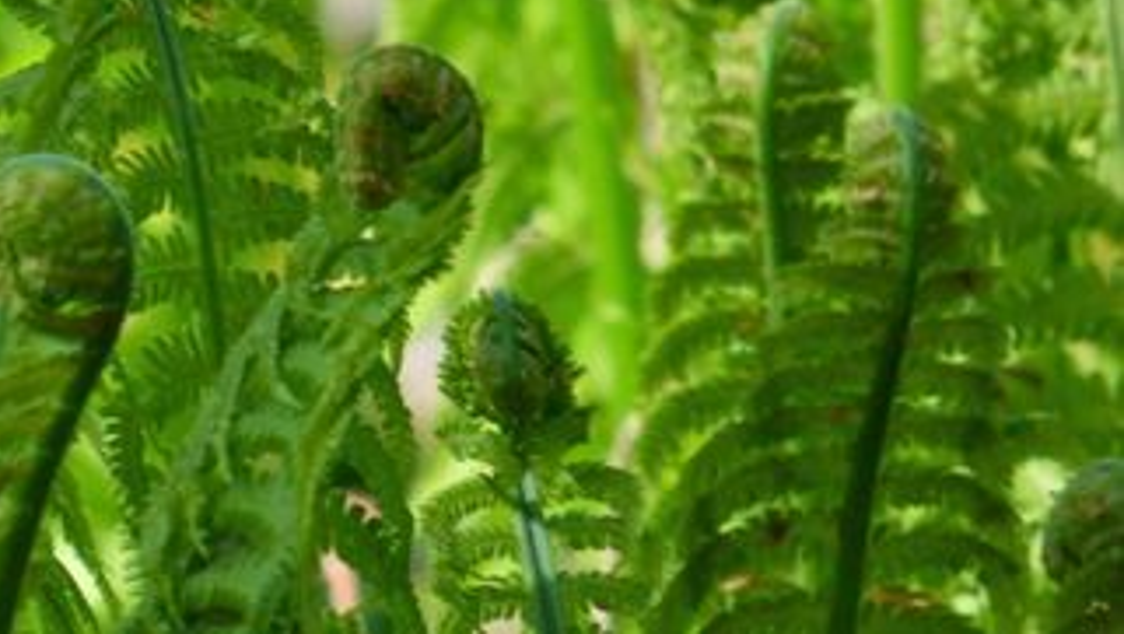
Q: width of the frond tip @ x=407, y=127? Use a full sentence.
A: The width of the frond tip @ x=407, y=127 is 1 inch.
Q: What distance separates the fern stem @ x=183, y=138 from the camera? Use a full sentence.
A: The estimated depth of the fern stem @ x=183, y=138 from the camera is 50 inches.
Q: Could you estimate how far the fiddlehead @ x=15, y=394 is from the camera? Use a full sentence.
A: From the lens, the fiddlehead @ x=15, y=394 is about 43 inches away.
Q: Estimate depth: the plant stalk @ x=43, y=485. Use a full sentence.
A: Along the camera's viewing axis, the plant stalk @ x=43, y=485 is 44 inches out.
